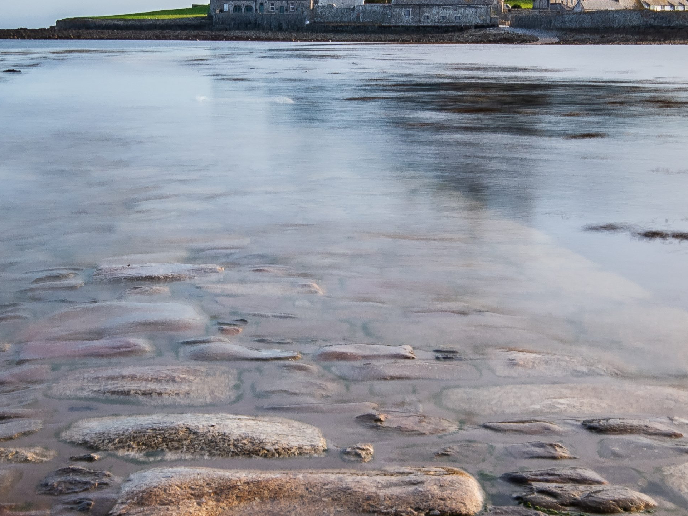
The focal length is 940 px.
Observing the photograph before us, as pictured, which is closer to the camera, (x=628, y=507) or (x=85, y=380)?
(x=628, y=507)

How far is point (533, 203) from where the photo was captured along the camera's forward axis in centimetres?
883

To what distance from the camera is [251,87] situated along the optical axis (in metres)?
28.1

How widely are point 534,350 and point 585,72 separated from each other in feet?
122

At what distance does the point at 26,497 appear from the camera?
3141mm

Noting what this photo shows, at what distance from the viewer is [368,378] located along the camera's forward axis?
13.7 ft

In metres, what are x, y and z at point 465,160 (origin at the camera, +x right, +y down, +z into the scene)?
(1.57, -1.24, 11.89)

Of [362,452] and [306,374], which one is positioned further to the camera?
[306,374]

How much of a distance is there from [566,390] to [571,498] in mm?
1035

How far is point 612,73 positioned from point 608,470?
38433 millimetres

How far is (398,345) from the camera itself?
15.2 ft

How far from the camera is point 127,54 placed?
209 ft

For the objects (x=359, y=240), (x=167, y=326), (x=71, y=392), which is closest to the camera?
(x=71, y=392)

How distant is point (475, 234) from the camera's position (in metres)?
7.41

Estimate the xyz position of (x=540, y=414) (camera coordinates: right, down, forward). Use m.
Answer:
(0.80, 0.63, 3.72)

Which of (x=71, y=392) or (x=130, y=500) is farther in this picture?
(x=71, y=392)

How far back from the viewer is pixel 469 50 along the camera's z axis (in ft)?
235

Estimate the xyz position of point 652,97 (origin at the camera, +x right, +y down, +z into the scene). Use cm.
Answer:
(855, -447, 2504)

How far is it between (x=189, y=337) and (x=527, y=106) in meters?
17.7

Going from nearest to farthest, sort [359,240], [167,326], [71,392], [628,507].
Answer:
[628,507] → [71,392] → [167,326] → [359,240]

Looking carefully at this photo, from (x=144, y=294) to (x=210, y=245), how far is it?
149 cm

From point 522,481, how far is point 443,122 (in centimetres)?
1449

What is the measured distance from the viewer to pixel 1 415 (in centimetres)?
386
